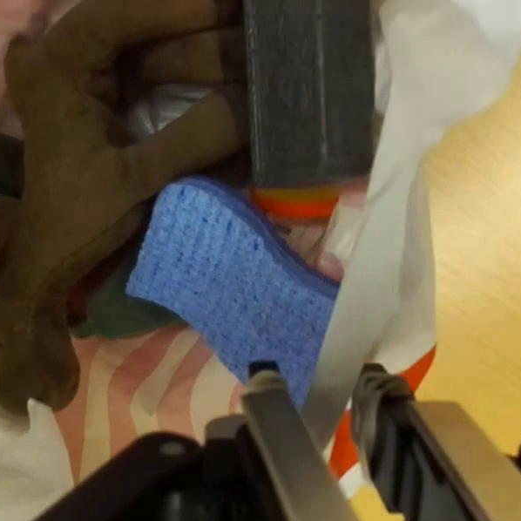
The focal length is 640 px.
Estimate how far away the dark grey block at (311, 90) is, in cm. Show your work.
True size ~ 5.0 cm
Edge pixels: (249, 94), (373, 88)
Apparent size = sqrt((373 - 249)**2 + (94 - 88)**2) = 124 px
Depth = focal length * true size / apparent size = 640 * 5.0 / 124 = 25.8 cm
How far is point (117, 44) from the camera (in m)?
0.28
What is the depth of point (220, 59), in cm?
28.8
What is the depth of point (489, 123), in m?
0.32
